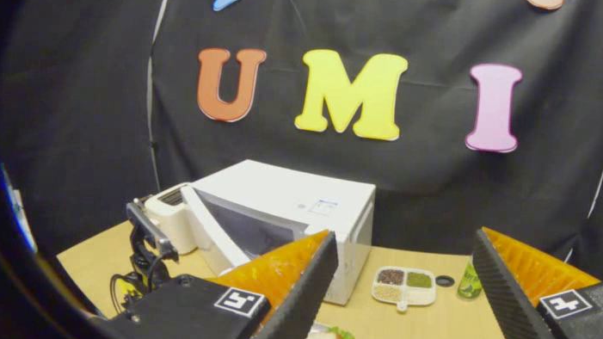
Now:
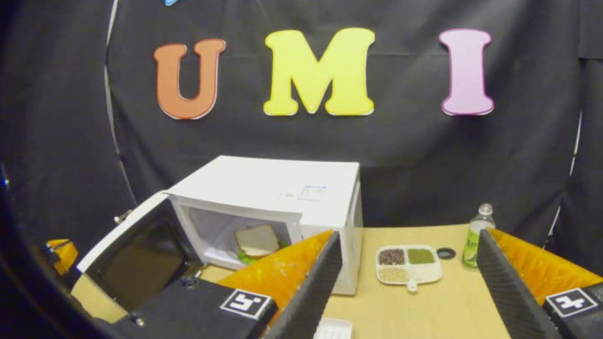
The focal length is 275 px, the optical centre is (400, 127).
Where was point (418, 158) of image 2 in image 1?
[436, 187]
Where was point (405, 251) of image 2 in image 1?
[405, 273]
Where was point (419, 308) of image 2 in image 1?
[405, 327]
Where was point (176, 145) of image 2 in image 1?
[209, 144]
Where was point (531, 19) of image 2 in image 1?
[565, 56]
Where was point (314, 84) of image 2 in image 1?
[345, 105]
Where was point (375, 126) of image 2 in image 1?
[398, 151]
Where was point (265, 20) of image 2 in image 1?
[305, 37]
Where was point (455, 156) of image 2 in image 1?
[473, 188]
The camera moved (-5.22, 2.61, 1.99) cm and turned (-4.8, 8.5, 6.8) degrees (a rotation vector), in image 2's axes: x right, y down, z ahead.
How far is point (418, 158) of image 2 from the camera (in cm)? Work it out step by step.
Same point in image 1: (436, 187)
Lens distortion: too large to triangulate
Estimated depth ~ 89.7 cm
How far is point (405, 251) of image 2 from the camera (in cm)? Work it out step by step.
Same point in image 1: (405, 273)
Lens distortion: too large to triangulate
Estimated depth ~ 67.4 cm
